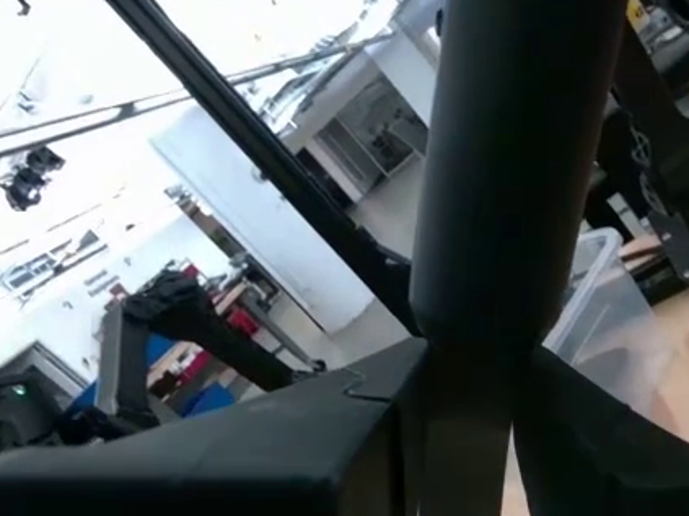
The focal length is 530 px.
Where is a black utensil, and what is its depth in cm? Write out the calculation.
Location: (507, 171)
Opposite edges: (429, 143), (589, 164)
Size in the image = √((589 - 429)² + (164 - 143)²) = 161 px
True size ≈ 2.5 cm
Distance from the camera = focal length × true size / size in the image = 530 × 2.5 / 161 = 8.2 cm
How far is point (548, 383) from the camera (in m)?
0.083
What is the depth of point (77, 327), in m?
4.804
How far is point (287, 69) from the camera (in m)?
4.703
